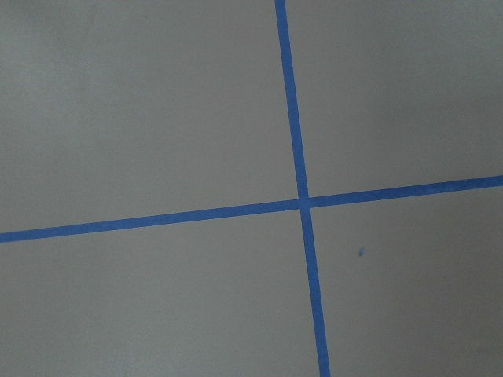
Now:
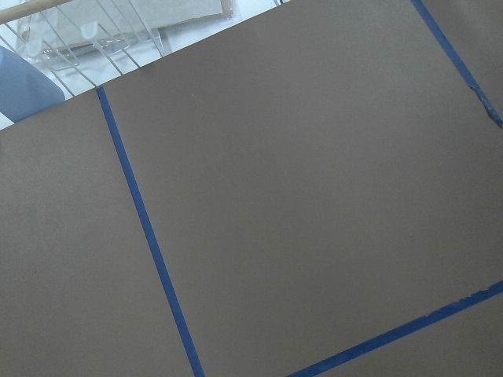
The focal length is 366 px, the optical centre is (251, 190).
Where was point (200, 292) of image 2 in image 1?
[319, 85]
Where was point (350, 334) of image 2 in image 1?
[467, 167]
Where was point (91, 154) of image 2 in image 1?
out of view
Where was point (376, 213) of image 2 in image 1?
out of view
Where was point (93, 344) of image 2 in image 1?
[192, 107]
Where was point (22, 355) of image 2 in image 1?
[115, 99]
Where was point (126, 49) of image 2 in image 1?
out of view
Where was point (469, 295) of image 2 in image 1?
out of view
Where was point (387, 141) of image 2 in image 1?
out of view
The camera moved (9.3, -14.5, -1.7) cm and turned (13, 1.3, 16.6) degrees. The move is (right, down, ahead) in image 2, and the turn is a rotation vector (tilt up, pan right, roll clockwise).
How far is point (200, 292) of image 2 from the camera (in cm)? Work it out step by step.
Same point in image 1: (319, 85)
Lens distortion: small
Corrected for the turn = (319, 85) rotated by (-13, -1.3, -16.6) degrees = (288, 157)
Parallax in y = 157 − 292 = -135 px
Pixels from centre = 157 − 190 = -33 px
Depth = (focal length × move down − pixels from centre × move ahead) / parallax = (366 × (-14.5) − (-33) × (-1.7)) / (-135) = (-5307 − 56.1) / (-135) = -5363.1 / (-135) = 39.7 cm
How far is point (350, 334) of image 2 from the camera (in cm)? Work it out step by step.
Same point in image 1: (467, 167)
Lens distortion: small
Corrected for the turn = (467, 167) rotated by (-13, -1.3, -16.6) degrees = (451, 190)
Parallax in y = 190 − 334 = -144 px
Pixels from centre = 190 − 190 = 0 px
Depth = (focal length × move down − pixels from centre × move ahead) / parallax = (366 × (-14.5) − 0 × (-1.7)) / (-144) = (-5307 − 0) / (-144) = -5307 / (-144) = 36.9 cm
